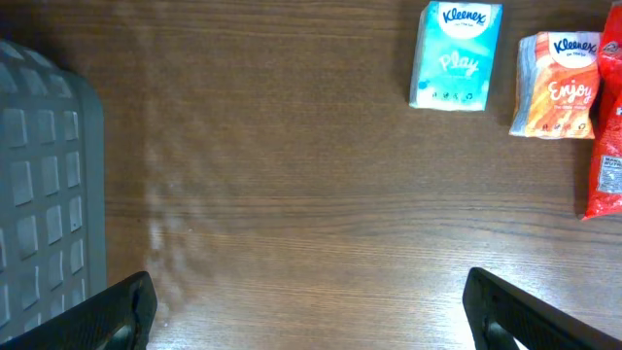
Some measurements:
- Give the two-axis move, ignoring depth, that centers the gripper on the Kleenex tissue pack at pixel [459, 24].
- Right 10.7 cm, up 7.1 cm
- gripper pushed 40 cm where it points... still short of the Kleenex tissue pack? Answer yes or no.
- No
